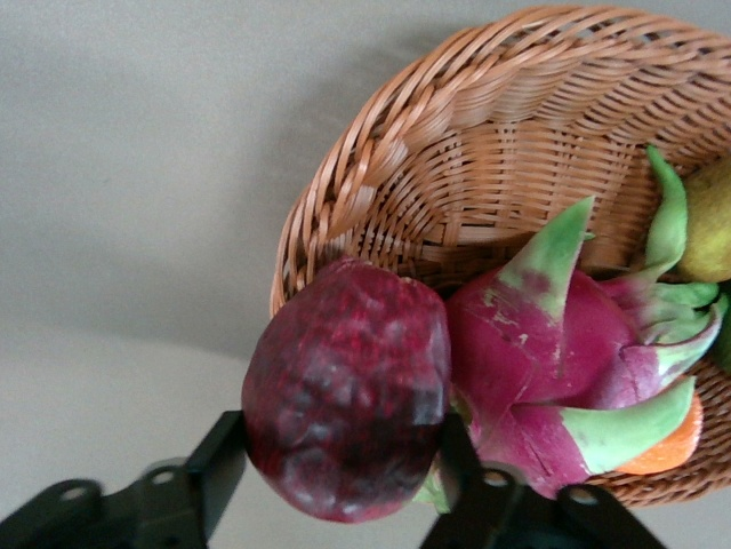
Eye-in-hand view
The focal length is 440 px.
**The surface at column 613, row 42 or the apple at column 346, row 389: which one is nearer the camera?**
apple at column 346, row 389

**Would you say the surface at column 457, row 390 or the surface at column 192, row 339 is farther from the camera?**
surface at column 192, row 339

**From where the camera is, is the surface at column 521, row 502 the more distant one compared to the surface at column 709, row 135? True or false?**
False

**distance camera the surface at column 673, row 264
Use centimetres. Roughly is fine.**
21

